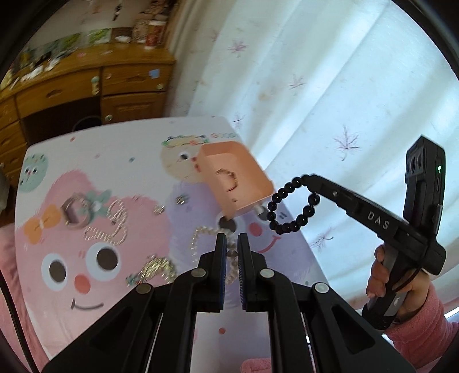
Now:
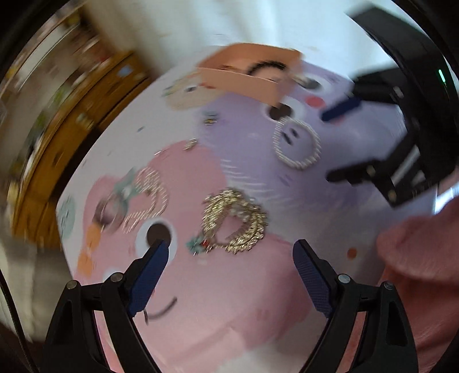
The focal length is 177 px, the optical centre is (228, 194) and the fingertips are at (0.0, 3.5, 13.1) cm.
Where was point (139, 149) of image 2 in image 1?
[122, 178]
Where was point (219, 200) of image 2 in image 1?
[158, 262]
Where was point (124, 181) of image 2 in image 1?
[99, 196]
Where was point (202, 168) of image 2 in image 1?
[157, 234]
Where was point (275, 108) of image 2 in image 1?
[225, 219]
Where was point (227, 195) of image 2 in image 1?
[165, 262]
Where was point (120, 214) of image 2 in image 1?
[85, 221]
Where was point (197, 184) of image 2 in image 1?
[149, 242]
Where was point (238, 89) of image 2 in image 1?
[213, 189]
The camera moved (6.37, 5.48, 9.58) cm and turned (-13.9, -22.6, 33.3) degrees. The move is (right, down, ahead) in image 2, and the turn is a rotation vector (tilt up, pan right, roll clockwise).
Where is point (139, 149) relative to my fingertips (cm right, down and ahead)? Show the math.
Same point in image 1: (122, 178)
Lens distortion: large, but it mostly cancels out here
Corrected for the turn = (122, 178) rotated by (13.9, 22.6, -33.3) degrees = (194, 176)
Disparity in x = 194 - 139 = 55 px
Pixels from centre = 194 - 228 = -34 px
Depth = (focal length * move right - pixels from centre * move ahead) / disparity = (177 * 6.37 - (-34) * 9.58) / 55 = (1127.49 - (-325.72)) / 55 = 1453.21 / 55 = 26.4 cm
Right of the camera ~ -15.0 cm
Down from the camera ~ -7.7 cm
Offset = (right, down, depth) - fingertips = (-15.0, -7.7, 26.4) - (0.0, 3.5, 13.1) = (-15.0, -11.2, 13.3) cm
Between the fingers? no
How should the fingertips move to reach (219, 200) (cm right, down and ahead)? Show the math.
Same point in image 1: (158, 262)
Lens distortion: too large to triangulate
Estimated depth ~ 20.5 cm
Right of the camera = (x - centre x) * depth / focal length = (219 - 228) * 20.5 / 177 = -1.0 cm
Down from the camera = (y - centre y) * depth / focal length = (200 - 194) * 20.5 / 177 = 0.7 cm
Offset = (right, down, depth) - fingertips = (-1.0, 0.7, 20.5) - (0.0, 3.5, 13.1) = (-1.0, -2.8, 7.4) cm
Between the fingers? no
